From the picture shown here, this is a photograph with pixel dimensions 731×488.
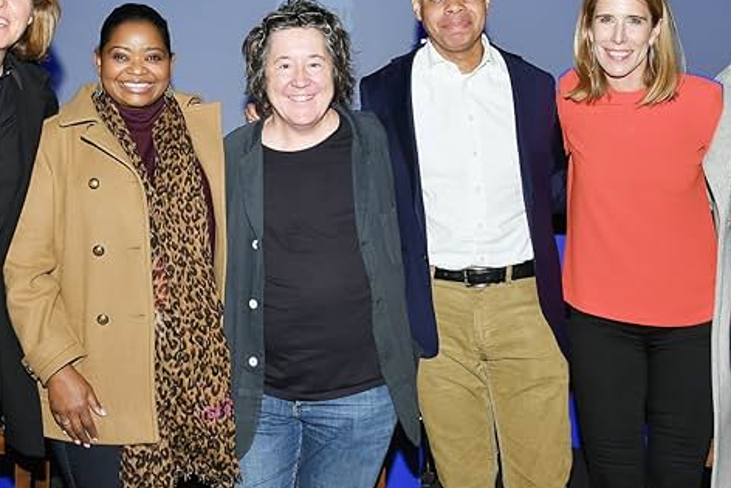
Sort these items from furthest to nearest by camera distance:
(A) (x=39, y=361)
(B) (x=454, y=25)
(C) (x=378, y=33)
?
(C) (x=378, y=33), (B) (x=454, y=25), (A) (x=39, y=361)

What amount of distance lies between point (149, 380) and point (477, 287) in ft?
3.09

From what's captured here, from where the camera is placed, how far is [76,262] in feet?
6.55

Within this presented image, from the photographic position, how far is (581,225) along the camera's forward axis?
2.34m

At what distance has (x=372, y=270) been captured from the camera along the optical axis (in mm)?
2016

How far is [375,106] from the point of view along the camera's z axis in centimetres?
245

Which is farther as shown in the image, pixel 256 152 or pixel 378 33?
pixel 378 33

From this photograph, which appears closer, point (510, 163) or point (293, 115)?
point (293, 115)

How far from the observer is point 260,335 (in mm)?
2009

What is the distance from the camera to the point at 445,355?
92.8 inches

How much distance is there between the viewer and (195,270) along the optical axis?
2.07 metres

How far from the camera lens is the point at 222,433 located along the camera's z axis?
2.06m

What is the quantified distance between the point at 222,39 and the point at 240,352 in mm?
2151

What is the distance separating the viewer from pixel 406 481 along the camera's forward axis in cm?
374

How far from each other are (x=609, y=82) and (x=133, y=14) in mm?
1383

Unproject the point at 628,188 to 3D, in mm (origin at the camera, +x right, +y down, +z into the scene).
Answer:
(736, -158, 2251)

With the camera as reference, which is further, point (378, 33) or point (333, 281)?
point (378, 33)

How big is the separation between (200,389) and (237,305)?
0.79ft

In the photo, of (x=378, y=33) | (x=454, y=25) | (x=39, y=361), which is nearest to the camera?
(x=39, y=361)

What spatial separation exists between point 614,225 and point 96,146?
1.41 metres

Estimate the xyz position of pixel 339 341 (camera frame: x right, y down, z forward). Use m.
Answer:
(-0.06, 0.24, 2.01)

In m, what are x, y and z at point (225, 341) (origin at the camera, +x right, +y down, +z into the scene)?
(-0.36, 0.25, 2.09)

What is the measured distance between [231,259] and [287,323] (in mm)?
217
